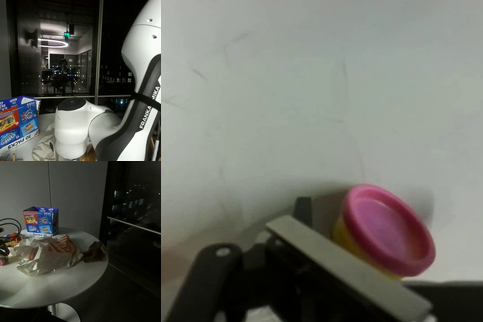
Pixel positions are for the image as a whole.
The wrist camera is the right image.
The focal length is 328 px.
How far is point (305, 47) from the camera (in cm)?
17.5
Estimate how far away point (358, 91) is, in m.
0.179
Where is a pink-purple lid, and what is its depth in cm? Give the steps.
Pixel: (388, 230)
Opposite edges: (348, 191), (425, 268)
Apparent size = sqrt((425 - 348)^2 + (268 - 191)^2) = 109 px
Real size: about 5.4 cm
Depth = focal length * real size / apparent size = 328 * 5.4 / 109 = 16.2 cm
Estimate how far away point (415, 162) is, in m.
0.189
